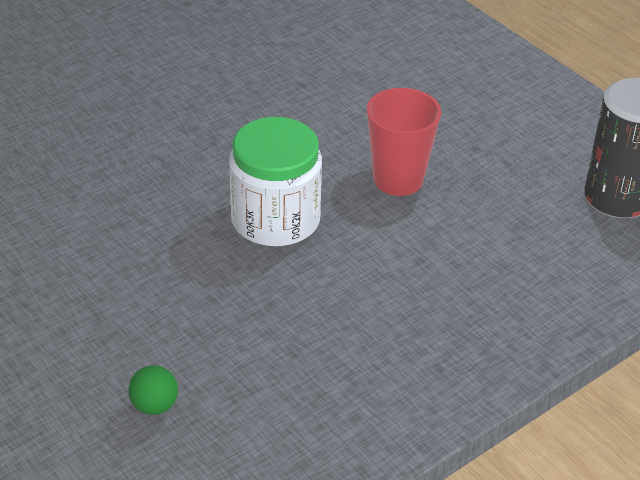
> What depth does the camera see the ball located at (153, 390) at, in m? Leave out the unit.
1.06
> Tell me the distance between the camera and pixel (287, 119). (Unit: m) Leave out the unit.
1.22
> Give the depth of the jar located at (275, 181) relative to the camera. (Unit: m) Leave out the unit.
1.18
> camera to the cup located at (401, 149) distance pls
(Unit: m) Leave out the unit.
1.24
